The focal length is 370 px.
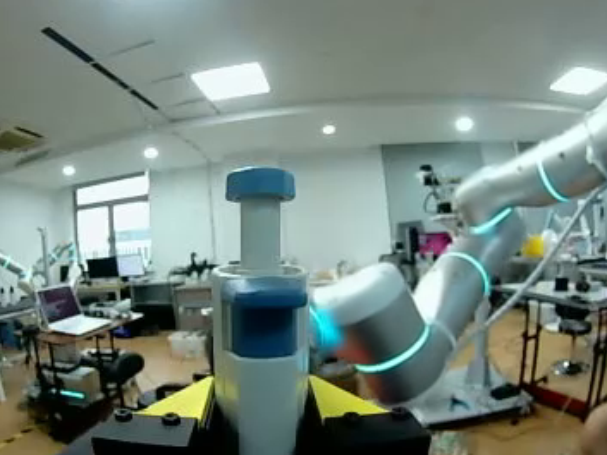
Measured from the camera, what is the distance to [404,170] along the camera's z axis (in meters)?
5.427

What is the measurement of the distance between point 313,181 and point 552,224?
12.501ft

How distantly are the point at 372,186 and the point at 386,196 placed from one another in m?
0.257

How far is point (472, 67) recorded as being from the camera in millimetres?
2986

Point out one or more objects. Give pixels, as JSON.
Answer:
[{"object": "pipette", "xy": [263, 433]}]

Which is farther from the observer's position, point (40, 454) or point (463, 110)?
point (463, 110)

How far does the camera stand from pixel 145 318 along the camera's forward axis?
4.957 metres

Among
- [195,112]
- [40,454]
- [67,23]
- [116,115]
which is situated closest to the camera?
[40,454]

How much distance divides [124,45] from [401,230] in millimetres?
4385

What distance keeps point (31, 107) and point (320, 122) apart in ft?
10.372

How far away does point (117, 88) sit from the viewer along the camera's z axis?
2.740m

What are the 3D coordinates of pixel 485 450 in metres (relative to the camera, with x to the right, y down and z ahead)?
(1.011, 1.152, 1.498)

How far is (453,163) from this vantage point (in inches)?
213.16

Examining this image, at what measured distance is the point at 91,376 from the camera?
218.7 centimetres

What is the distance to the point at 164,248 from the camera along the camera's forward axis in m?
5.402

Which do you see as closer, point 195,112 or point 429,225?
point 195,112

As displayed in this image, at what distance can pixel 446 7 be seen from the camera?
2.080m

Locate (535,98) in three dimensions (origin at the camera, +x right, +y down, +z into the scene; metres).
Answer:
(2.883, -1.583, 3.623)
